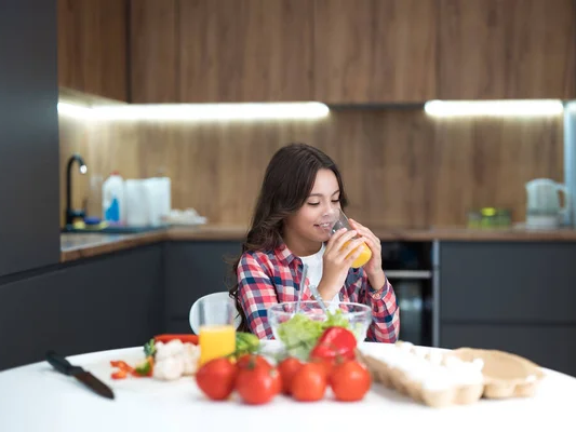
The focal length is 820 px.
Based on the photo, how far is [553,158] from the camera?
4.22 meters

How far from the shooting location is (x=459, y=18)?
3.95m

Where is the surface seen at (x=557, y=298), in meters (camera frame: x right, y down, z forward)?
(1.21, 0.37, 3.69)

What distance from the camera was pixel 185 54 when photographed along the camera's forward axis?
413 centimetres

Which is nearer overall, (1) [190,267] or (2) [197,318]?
(2) [197,318]

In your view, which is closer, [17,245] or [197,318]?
[197,318]

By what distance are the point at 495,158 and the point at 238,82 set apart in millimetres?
1380

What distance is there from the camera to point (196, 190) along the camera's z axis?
4447 mm

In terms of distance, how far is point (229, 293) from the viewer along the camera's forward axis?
2.02 metres

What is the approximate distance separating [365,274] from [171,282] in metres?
1.97

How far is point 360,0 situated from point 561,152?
4.25ft

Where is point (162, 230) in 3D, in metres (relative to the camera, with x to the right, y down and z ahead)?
(-0.59, 0.07, 3.86)

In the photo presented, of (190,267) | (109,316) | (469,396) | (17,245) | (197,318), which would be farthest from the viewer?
(190,267)

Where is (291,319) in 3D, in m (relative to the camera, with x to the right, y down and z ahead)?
(0.01, 0.17, 1.35)

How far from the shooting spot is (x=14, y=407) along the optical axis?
122 centimetres

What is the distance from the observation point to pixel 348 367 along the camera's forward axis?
1.17m

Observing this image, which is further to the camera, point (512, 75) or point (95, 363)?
point (512, 75)

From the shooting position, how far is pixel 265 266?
2.07 m

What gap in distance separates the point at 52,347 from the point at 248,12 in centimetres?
207

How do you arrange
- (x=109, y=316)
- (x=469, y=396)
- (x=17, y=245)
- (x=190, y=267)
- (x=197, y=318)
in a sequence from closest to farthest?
(x=469, y=396), (x=197, y=318), (x=17, y=245), (x=109, y=316), (x=190, y=267)

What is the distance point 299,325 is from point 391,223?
3.08m

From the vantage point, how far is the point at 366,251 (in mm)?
1908

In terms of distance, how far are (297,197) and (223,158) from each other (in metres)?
2.41
